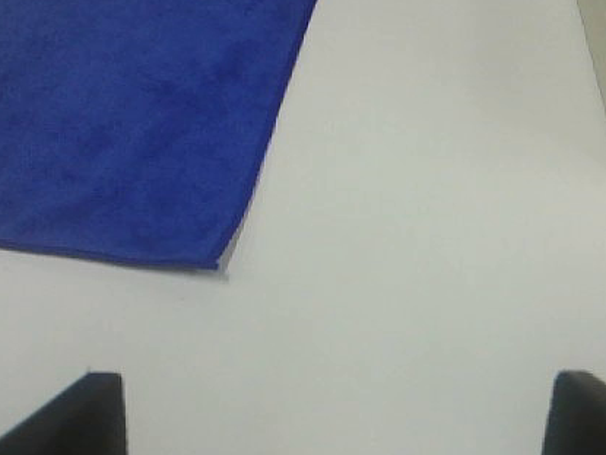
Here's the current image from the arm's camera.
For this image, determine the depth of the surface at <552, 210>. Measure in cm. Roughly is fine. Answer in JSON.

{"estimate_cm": 41}

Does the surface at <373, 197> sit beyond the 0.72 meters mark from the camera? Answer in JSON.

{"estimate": false}

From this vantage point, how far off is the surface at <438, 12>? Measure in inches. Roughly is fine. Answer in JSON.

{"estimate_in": 20}

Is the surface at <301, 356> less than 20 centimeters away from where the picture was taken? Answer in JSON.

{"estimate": false}

